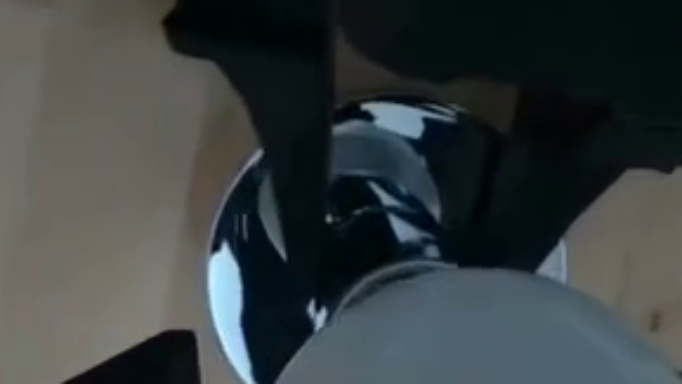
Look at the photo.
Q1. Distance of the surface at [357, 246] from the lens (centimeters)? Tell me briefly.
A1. From the viewpoint of this photo, the surface at [357, 246] is 20.2 cm away.

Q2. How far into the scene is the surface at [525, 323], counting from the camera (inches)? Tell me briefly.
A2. From the lens, the surface at [525, 323] is about 3.4 in away.

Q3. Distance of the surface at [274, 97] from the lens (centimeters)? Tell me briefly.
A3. The surface at [274, 97] is at a depth of 15.5 cm.

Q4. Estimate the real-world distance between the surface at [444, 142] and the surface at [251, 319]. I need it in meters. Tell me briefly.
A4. From the surface at [444, 142] to the surface at [251, 319] it is 0.075 m.

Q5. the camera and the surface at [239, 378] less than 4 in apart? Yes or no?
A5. no

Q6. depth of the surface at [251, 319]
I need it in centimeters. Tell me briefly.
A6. From the viewpoint of this photo, the surface at [251, 319] is 22.1 cm away.

